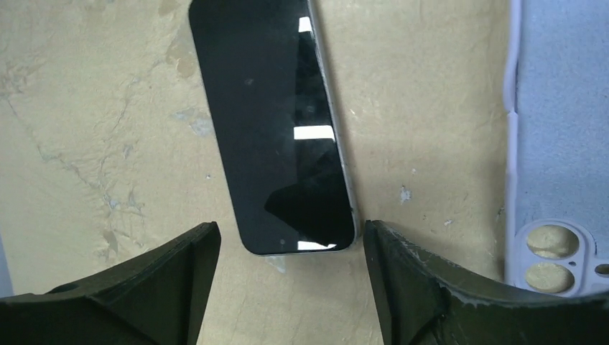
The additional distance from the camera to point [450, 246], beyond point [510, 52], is 1.2 inches.
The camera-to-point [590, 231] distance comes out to 4.4 inches.
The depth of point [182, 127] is 7.6 inches.
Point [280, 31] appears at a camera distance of 5.8 inches.
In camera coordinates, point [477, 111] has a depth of 5.0 inches.
